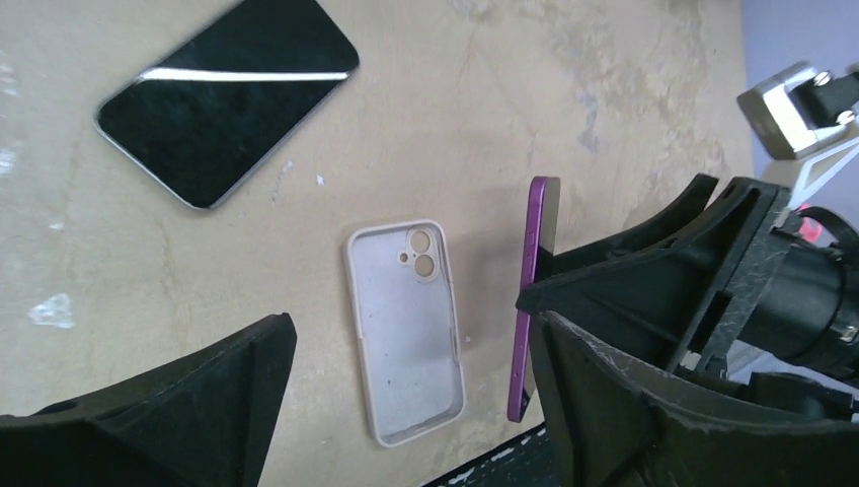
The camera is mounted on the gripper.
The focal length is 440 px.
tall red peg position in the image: not visible
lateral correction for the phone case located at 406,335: left
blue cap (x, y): blue cap not visible
